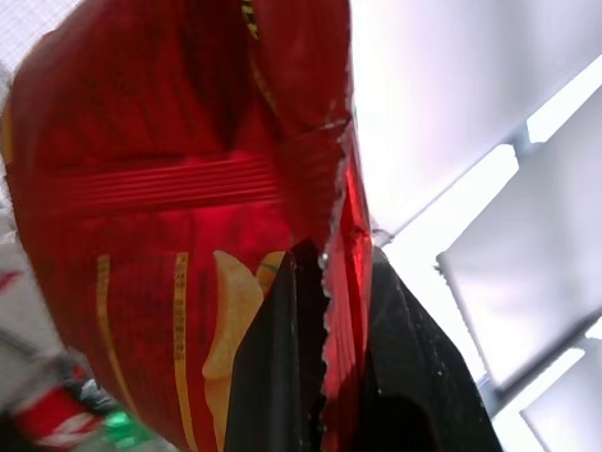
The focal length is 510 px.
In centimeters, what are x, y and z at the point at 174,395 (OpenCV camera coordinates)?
(-3.1, 4.1, 12.2)

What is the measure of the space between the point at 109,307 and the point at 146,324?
0.013 meters

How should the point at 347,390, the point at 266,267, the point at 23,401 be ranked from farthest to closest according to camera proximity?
the point at 23,401 > the point at 266,267 > the point at 347,390

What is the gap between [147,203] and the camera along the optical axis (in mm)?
125

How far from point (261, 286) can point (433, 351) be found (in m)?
0.054

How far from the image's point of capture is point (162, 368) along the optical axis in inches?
4.90

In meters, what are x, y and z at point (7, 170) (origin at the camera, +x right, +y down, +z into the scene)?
(-0.088, -0.017, 0.147)

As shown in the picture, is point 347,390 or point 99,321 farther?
point 99,321

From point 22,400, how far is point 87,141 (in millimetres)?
282

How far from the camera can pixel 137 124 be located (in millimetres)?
119

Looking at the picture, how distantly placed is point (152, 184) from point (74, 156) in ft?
0.077

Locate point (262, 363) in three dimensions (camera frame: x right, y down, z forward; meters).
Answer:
(-0.005, 0.019, 0.068)

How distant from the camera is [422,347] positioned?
70 mm

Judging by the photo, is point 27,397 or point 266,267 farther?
point 27,397

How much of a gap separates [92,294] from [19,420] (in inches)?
10.03

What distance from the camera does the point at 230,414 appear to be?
0.064 m

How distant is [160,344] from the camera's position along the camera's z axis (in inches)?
4.92

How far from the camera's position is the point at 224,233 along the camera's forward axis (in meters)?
0.120

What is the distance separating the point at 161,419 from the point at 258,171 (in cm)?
6.9

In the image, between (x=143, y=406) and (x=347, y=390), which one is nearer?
(x=347, y=390)

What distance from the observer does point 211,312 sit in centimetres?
12.0

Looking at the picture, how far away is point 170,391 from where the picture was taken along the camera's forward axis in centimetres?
12.3

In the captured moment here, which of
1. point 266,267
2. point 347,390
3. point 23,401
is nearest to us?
point 347,390
